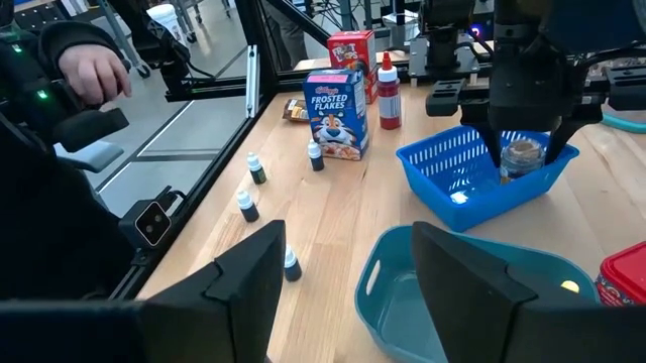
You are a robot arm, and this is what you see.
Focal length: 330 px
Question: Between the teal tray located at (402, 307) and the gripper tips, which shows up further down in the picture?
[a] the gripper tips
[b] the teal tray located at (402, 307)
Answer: b

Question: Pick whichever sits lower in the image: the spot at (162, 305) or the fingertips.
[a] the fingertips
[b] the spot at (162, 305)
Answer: b

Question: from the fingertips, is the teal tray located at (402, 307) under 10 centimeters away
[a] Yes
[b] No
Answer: b

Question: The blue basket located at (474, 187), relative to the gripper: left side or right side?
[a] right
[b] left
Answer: a

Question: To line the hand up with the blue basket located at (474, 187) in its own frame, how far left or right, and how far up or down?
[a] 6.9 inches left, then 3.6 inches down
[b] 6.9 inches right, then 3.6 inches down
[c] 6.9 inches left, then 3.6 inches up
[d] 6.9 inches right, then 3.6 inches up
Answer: b

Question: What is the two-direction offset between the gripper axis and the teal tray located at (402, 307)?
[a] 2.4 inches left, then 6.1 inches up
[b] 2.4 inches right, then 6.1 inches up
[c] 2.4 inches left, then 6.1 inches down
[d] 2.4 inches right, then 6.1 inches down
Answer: d

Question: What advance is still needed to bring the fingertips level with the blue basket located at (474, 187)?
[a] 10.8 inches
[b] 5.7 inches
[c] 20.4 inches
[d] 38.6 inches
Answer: a

